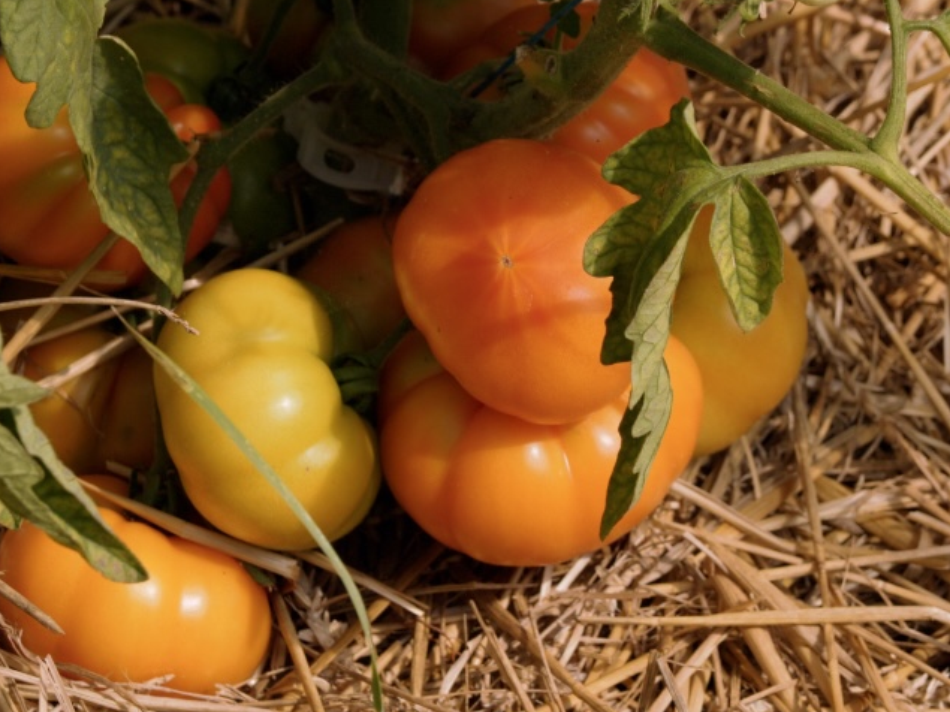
> How far is the ripe orange tomato at pixel (516, 462) from me, looking through this camera?
52.6 cm
> What is the distance between the camera and the tomato plant branch at pixel (796, 112)?
46.5 cm
> Which of these is closer to the viewer: the point at (582, 391) or the point at (392, 537)?
the point at (582, 391)
> camera to the point at (585, 445) distance pls
53.2 cm
> How far away does the point at (201, 462) sit from the point where this was shot?
51.7 cm
> Between the ripe orange tomato at pixel (516, 462) and the tomato plant branch at pixel (796, 112), how far is it?
12.4 cm
